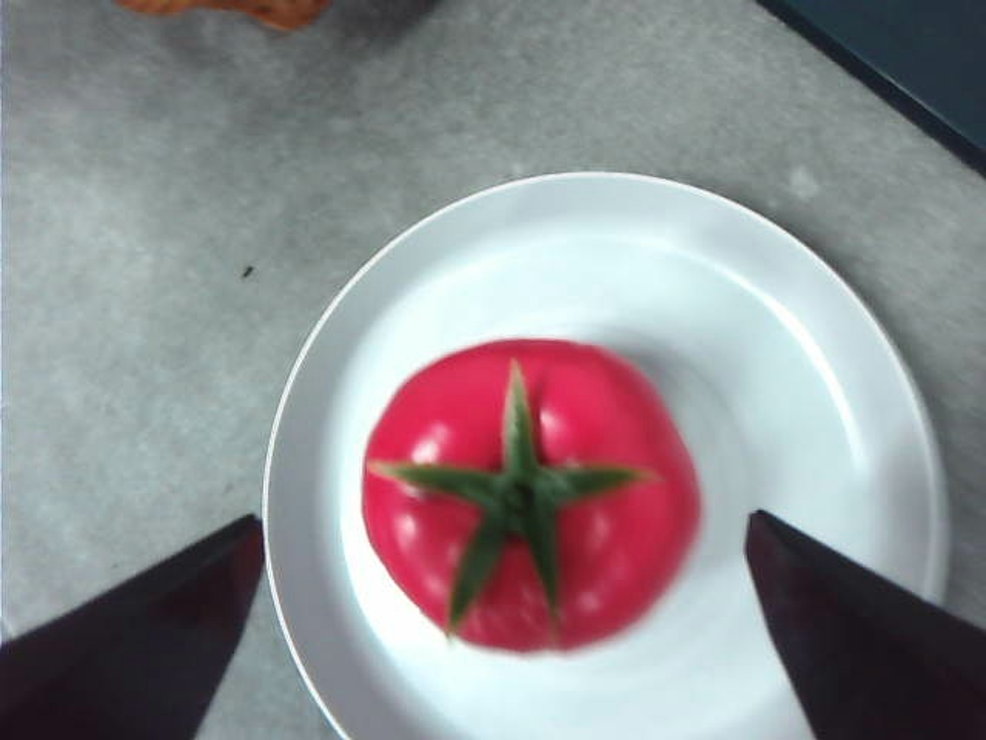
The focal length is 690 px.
After a 40 mm push forward along its pointing axis, is the end effector still shy of the plate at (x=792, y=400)? (yes/no)
Answer:
Yes
How close are the fingertips to the tomato, distance-wise?
Answer:
24 mm
am I lined up on the plate to within 50 mm
(yes/no)
Answer:
No
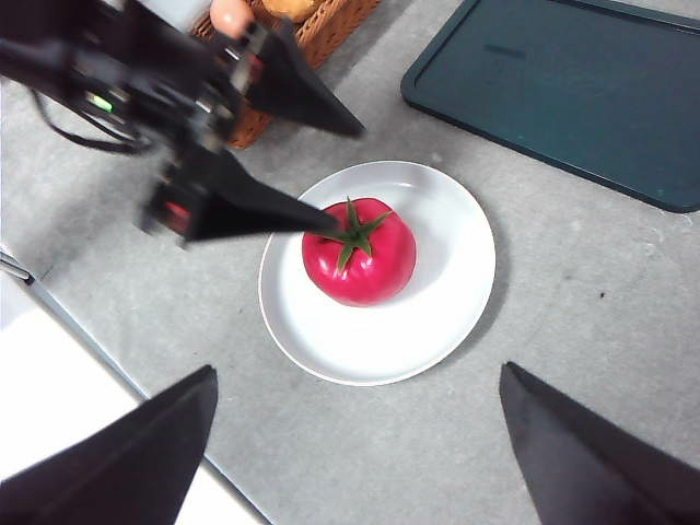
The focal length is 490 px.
After a 480 mm push forward along its pointing axis, is the end effector still shy of the plate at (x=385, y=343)? (yes/no)
Answer:
No
How close are the fingertips to the dark tray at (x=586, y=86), distance-wise?
Answer:
370 mm
am I lined up on the tomato at (x=361, y=263) to within 30 mm
(yes/no)
Answer:
No
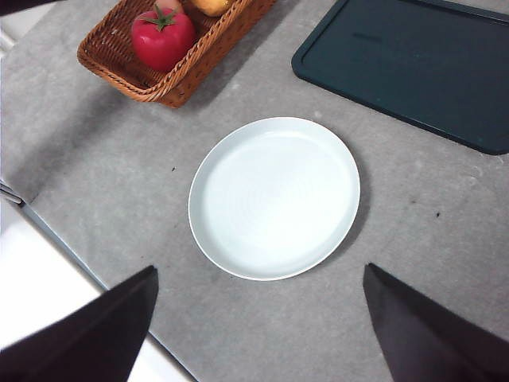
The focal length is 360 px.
After a 170 mm push forward along its pointing axis, is the end effector still shy of the dark tray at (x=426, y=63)? (yes/no)
Answer:
Yes
How close are the fingertips to the plate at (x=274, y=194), distance-wise?
Answer:
266 mm
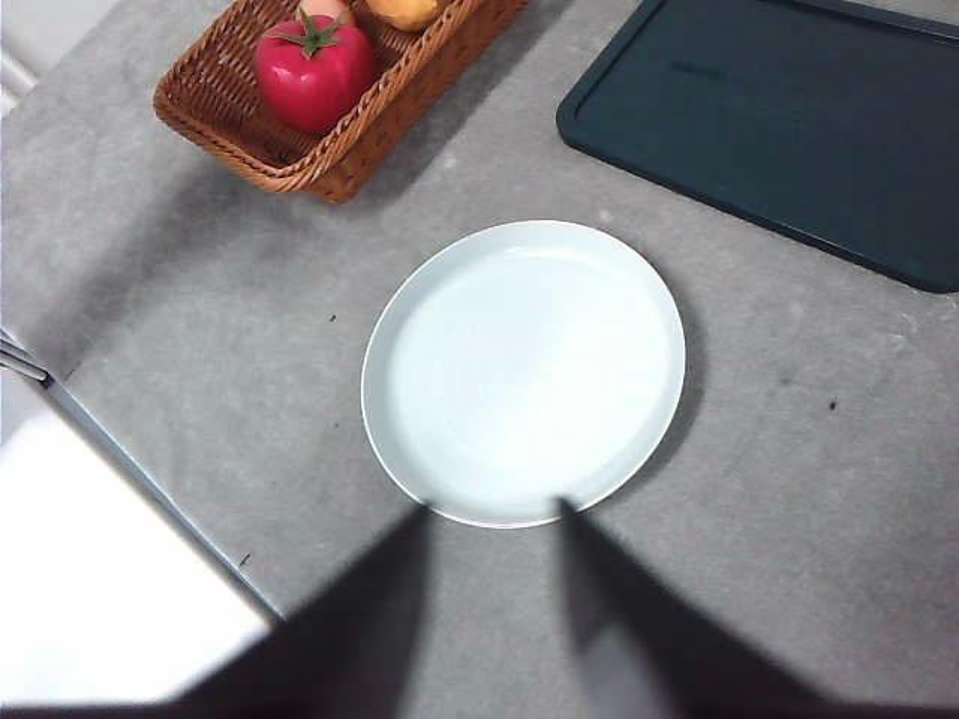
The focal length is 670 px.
After a 200 mm push forward along its pointing axis, is the end effector still shy of the tomato at (x=315, y=60)? (yes/no)
Answer:
Yes
How close are the fingertips to the dark tray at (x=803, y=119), distance-wise?
Answer:
371 mm
